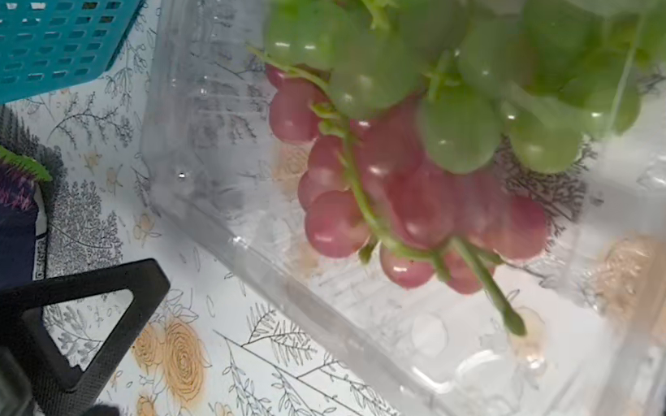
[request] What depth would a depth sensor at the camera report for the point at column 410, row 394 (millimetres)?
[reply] 218 mm.
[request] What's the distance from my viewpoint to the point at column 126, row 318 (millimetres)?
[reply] 241 mm.
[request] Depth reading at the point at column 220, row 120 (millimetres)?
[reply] 282 mm.
